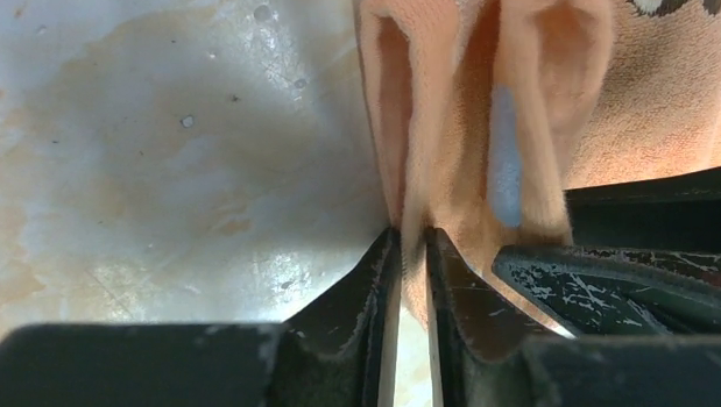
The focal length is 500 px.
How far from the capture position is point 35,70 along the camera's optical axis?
79 millimetres

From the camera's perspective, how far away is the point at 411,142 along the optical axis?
0.375 feet

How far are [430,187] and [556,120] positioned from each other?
0.038 m

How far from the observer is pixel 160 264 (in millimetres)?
112

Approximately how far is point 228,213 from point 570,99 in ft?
0.290

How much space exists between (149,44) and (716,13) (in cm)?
15.4

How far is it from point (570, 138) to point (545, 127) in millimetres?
30

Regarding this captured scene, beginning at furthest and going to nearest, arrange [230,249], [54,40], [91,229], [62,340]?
[230,249]
[91,229]
[54,40]
[62,340]

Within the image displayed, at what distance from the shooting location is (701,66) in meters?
0.149

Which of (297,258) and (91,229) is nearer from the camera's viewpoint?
(91,229)

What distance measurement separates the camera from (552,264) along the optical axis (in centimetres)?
11.3

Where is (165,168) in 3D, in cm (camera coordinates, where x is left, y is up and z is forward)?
(3.7, 0.7, 9.9)

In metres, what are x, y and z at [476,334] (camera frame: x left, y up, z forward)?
(-0.017, -0.019, 0.074)

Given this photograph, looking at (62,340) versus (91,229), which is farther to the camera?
(91,229)

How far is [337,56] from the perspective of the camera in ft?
0.346

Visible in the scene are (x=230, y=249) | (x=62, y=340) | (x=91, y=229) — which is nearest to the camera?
(x=62, y=340)

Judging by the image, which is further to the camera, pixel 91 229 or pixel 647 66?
pixel 647 66

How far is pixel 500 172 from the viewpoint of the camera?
0.404 feet

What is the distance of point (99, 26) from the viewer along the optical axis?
8.0 cm

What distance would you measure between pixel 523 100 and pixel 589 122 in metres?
0.049

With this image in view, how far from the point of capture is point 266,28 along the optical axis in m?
0.094

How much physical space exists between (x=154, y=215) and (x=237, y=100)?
0.093ft

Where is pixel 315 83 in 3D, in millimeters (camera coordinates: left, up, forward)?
(9, 25, 106)
